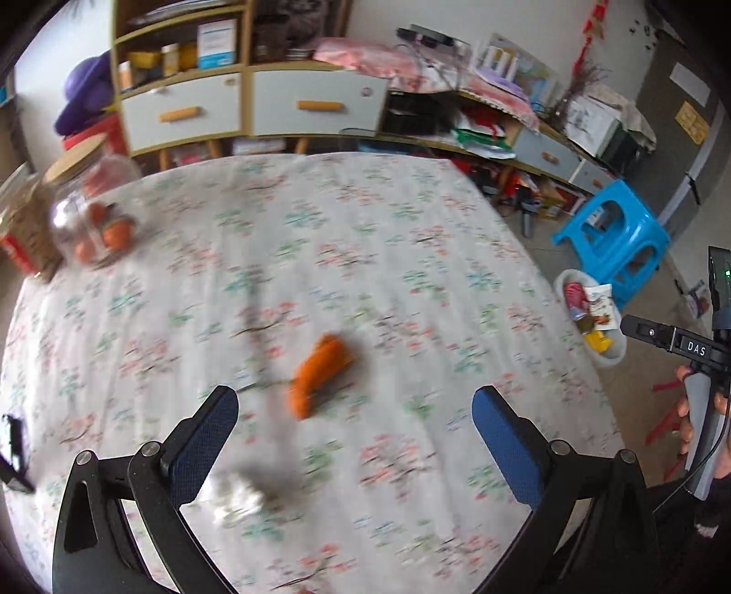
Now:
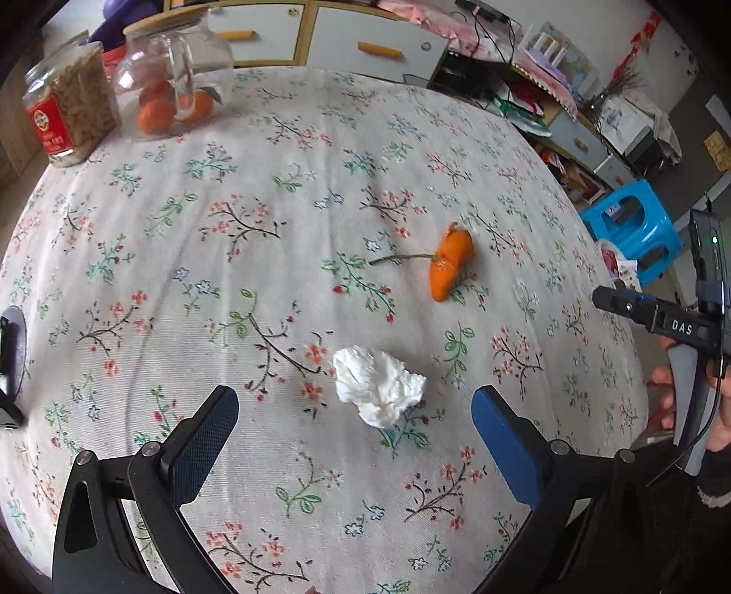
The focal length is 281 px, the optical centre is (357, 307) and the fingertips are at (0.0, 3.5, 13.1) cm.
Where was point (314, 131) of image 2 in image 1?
[208, 250]
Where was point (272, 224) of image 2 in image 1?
[166, 360]
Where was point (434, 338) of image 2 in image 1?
[295, 455]
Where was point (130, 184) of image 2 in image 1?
[78, 318]
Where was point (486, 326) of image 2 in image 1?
[357, 437]
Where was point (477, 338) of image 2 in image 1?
[345, 450]
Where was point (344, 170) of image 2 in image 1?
[225, 294]
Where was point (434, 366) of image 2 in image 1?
[292, 480]
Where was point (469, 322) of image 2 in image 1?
[338, 435]
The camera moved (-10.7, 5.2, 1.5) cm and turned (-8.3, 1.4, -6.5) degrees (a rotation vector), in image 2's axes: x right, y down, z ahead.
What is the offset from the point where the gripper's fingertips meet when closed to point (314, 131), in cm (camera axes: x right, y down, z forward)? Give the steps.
Match in image 1: (208, 250)
Lens distortion: too large to triangulate
Depth: about 22.2 cm
Right of the camera: about -4.0 cm
Down from the camera: about -16.4 cm
From the fingertips = (right, down, depth) - fingertips = (-4.0, -16.4, 22.2) - (0.0, 3.5, 13.1) = (-4.0, -19.9, 9.1) cm
Between the fingers? no
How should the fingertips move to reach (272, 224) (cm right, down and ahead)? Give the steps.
Match in image 1: (166, 360)
Lens distortion: too large to triangulate
Depth: about 17.1 cm
Right of the camera: about -5.5 cm
Down from the camera: about -5.4 cm
From the fingertips = (right, down, depth) - fingertips = (-5.5, -5.4, 17.1) - (0.0, 3.5, 13.1) = (-5.5, -8.9, 4.0) cm
Between the fingers? no
